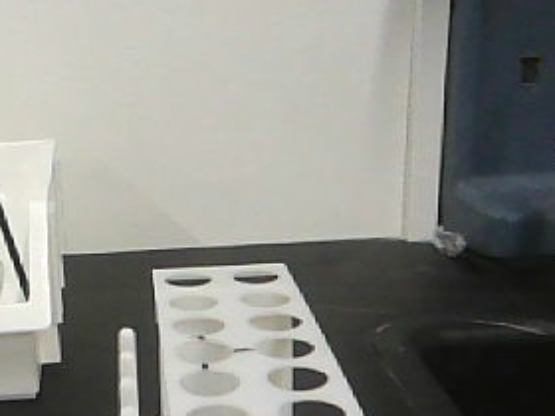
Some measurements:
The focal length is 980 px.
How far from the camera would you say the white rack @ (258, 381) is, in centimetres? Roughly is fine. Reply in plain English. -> In camera coordinates, the white rack @ (258, 381) has a depth of 38 centimetres.
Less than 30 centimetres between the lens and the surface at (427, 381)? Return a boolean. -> false
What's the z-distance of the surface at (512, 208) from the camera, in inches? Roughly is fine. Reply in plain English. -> Looking through the camera, the surface at (512, 208) is about 31 inches away.
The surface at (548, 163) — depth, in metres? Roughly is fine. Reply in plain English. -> The surface at (548, 163) has a depth from the camera of 0.85 metres.
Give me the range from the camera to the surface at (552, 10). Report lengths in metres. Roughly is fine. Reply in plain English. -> In this image, the depth of the surface at (552, 10) is roughly 0.82 metres.
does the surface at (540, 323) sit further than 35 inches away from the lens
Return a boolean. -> false
